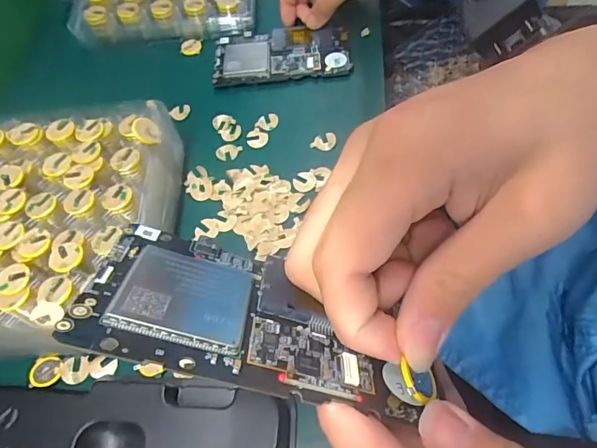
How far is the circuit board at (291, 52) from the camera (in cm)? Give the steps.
Endpoints: (214, 61), (348, 49)
Real span: about 12.5 cm
Apparent span = sqrt((348 - 214)^2 + (61 - 49)^2) = 135 px
Focal length: about 460 px
Depth = focal length * real span / apparent span = 460 * 12.5 / 135 = 42.6 cm
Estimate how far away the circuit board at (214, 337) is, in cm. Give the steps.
Endpoints: (54, 325), (420, 410)
Real span: about 13.4 cm
Apparent span = sqrt((420 - 54)^2 + (410 - 325)^2) = 376 px
Depth = focal length * real span / apparent span = 460 * 13.4 / 376 = 16.4 cm
